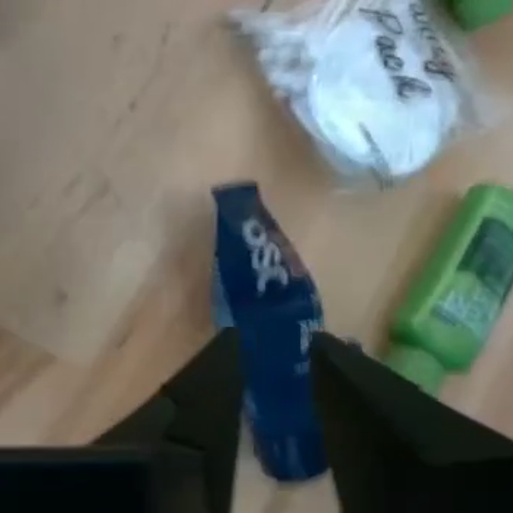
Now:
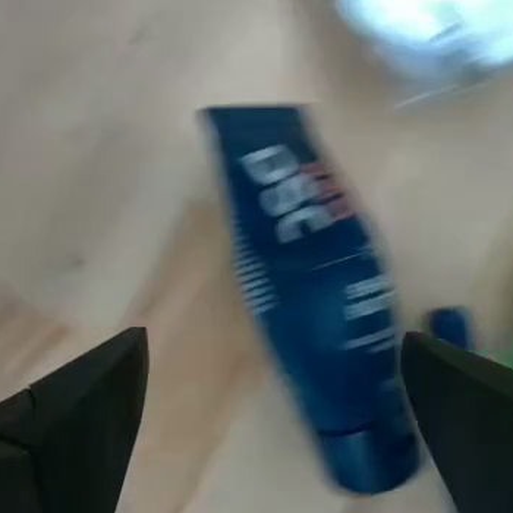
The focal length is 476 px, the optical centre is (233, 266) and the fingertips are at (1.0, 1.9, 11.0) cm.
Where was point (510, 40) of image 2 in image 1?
[406, 162]
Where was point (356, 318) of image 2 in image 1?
[301, 348]
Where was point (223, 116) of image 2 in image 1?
[222, 195]
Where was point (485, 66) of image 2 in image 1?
[392, 178]
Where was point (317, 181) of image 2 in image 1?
[278, 247]
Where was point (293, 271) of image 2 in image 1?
[263, 313]
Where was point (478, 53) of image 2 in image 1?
[389, 169]
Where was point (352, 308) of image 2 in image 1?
[299, 340]
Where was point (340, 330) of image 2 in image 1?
[292, 357]
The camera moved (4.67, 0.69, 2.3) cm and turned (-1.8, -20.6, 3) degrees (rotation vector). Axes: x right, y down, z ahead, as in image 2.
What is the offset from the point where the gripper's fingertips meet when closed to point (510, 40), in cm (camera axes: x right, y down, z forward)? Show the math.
In image 1: (406, 162)
Lens distortion: small
Without the rotation = (406, 162) rotated by (1.8, 20.6, -3) degrees = (635, 103)
Disparity in x = 635 - 510 = 125 px
Pixels from centre = 635 - 233 = 402 px
Depth = (focal length * move right - pixels from centre * move ahead) / disparity = (476 * 4.67 - 402 * 2.3) / 125 = (2222.92 - 924.6) / 125 = 1298.32 / 125 = 10.4 cm
Right of the camera = (x - centre x) * depth / focal length = (510 - 233) * 10.4 / 476 = 6.1 cm
Down from the camera = (y - centre y) * depth / focal length = (40 - 266) * 10.4 / 476 = -4.9 cm
From the fingertips = (right, down, depth) - fingertips = (6.1, -4.9, 10.4) - (1.0, 1.9, 11.0) = (5.1, -6.8, -0.6) cm
Is that point where the fingertips would close? no
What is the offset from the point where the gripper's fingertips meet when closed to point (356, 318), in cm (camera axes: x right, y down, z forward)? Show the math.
In image 1: (301, 348)
Lens distortion: small
Without the rotation = (301, 348) rotated by (1.8, 20.6, -3) degrees = (498, 333)
Disparity in x = 498 - 356 = 142 px
Pixels from centre = 498 - 233 = 265 px
Depth = (focal length * move right - pixels from centre * move ahead) / disparity = (476 * 4.67 - 265 * 2.3) / 142 = (2222.92 - 609.5) / 142 = 1613.42 / 142 = 11.4 cm
Right of the camera = (x - centre x) * depth / focal length = (356 - 233) * 11.4 / 476 = 2.9 cm
Down from the camera = (y - centre y) * depth / focal length = (318 - 266) * 11.4 / 476 = 1.2 cm
From the fingertips = (right, down, depth) - fingertips = (2.9, 1.2, 11.4) - (1.0, 1.9, 11.0) = (1.9, -0.7, 0.4) cm
Is that point where the fingertips would close? maybe
